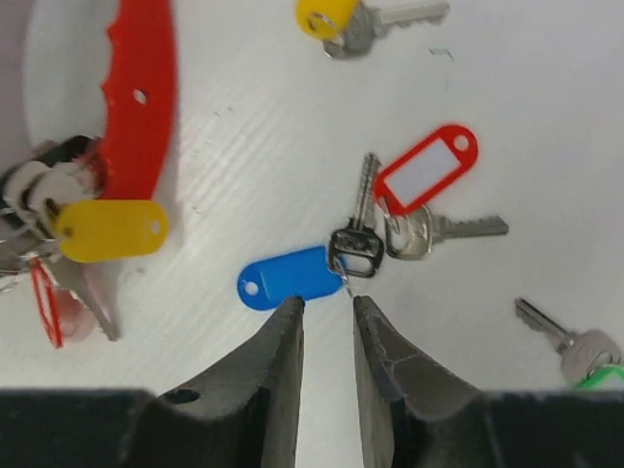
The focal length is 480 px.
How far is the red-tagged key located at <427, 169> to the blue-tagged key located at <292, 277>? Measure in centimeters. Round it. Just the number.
7

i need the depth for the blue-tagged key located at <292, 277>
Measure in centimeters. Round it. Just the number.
21

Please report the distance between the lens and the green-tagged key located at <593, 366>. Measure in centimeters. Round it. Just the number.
20

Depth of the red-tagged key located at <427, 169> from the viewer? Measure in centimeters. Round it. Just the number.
20

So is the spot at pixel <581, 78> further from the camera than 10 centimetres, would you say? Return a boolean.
True

